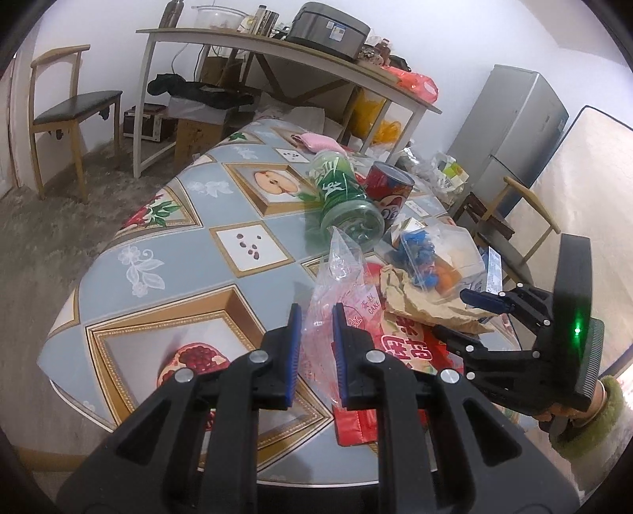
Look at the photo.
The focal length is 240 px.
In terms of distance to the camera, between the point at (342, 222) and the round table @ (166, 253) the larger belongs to the point at (342, 222).
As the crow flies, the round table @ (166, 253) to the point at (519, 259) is 1.371 metres.
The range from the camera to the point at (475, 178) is 1.542 metres.
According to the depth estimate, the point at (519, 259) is 0.917 metres from the camera.
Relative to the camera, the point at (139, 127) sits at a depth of 0.767 metres.
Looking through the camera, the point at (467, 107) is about 1.640 metres away.
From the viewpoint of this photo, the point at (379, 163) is 0.319 metres away.
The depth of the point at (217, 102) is 0.819 metres.
